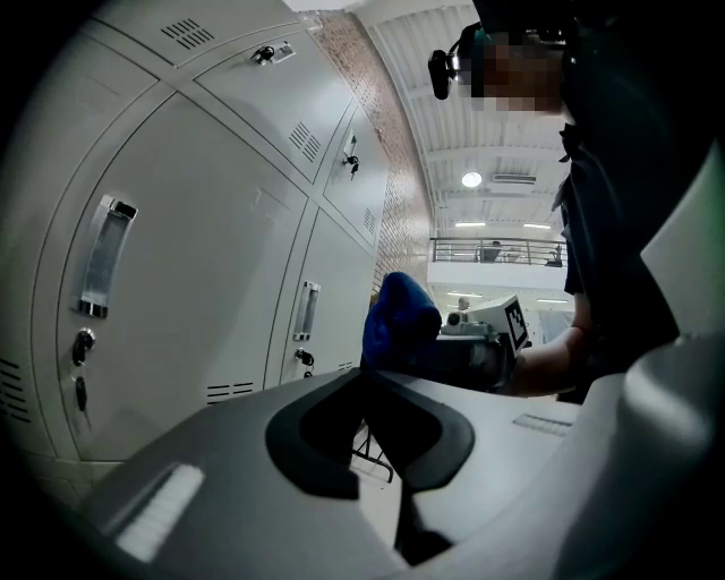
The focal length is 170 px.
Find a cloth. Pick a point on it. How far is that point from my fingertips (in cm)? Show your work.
Where the fingertips would meet: pixel (374, 367), depth ≈ 11.0 cm
Cloth: pixel (399, 323), depth ≈ 11.4 cm
Ahead = object depth - fingertip depth = 11.4 - 11.0 = 0.4 cm
Right of the fingertips ≈ 1.7 cm
Down from the fingertips ≈ -3.0 cm
Distance = √(ahead² + right² + down²) = √(0.4² + 1.7² + (-3.0)²) = 3.5 cm
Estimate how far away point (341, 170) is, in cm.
36.3
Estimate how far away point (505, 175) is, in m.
3.03
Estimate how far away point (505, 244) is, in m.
3.78
